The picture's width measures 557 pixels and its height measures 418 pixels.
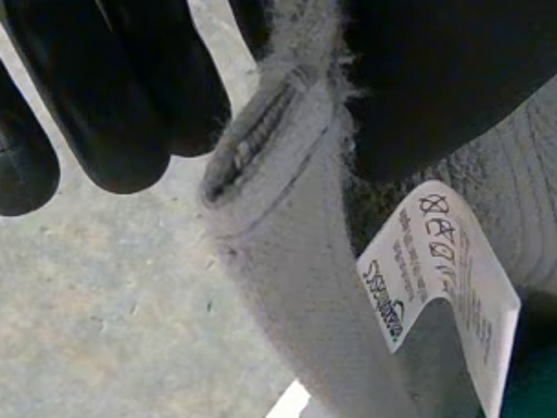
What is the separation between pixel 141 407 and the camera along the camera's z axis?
61.1cm

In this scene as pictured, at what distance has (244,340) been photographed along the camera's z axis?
62.8 centimetres

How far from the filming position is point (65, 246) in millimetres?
590

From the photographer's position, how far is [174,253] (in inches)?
24.07

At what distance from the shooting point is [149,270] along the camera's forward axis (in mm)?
607

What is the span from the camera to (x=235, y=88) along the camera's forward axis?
618mm

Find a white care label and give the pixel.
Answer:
[444, 286]

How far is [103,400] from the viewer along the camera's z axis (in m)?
0.60

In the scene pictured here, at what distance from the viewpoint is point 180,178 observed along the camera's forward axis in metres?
0.61
